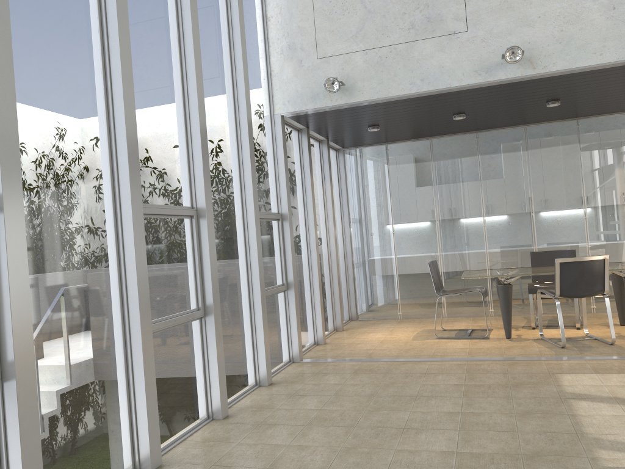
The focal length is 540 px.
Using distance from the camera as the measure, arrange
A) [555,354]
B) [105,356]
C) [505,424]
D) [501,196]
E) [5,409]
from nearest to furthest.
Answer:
[5,409], [105,356], [505,424], [555,354], [501,196]

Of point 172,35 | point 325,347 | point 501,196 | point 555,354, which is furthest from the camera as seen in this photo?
point 501,196

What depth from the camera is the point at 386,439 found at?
3.44 m

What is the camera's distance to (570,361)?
16.4 ft

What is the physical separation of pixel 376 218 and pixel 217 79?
13.8 feet

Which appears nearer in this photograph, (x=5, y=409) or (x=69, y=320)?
(x=5, y=409)

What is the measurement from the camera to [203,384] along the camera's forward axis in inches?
162

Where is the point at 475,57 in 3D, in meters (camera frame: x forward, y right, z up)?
(5.26, 1.58, 1.72)

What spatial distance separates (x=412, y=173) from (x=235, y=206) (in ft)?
13.2

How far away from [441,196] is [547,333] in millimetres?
2590

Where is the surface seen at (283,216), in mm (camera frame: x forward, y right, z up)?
(5879, -315, 196)

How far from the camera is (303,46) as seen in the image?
578 centimetres

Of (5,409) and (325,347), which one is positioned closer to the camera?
(5,409)

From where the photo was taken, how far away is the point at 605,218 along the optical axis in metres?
7.40

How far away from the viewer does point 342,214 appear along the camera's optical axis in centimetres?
850

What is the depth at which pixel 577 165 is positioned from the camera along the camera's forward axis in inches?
294

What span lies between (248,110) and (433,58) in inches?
75.5

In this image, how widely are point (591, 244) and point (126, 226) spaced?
21.3 ft

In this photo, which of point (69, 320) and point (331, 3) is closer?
point (69, 320)

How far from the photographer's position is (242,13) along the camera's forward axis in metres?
5.09

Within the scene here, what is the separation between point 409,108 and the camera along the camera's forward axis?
20.0 feet

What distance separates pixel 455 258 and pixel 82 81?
613 centimetres

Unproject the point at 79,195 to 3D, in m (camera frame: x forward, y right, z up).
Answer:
(2.99, -1.29, 0.21)
